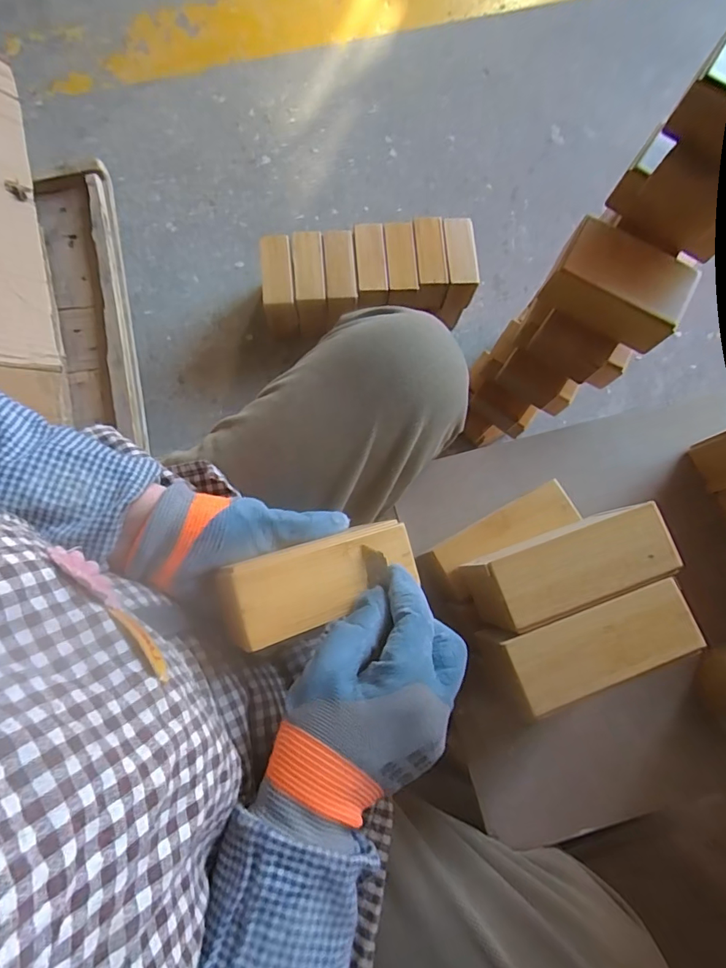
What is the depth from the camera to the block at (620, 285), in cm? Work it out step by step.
Edge pixels: (559, 257), (681, 319)
Physical size across the view ≈ 13.7 cm
Apparent size = sqrt((681 - 559)^2 + (319 - 257)^2) = 137 px
Focal length ≈ 480 px
Depth = focal length * physical size / apparent size = 480 * 13.7 / 137 = 48.0 cm
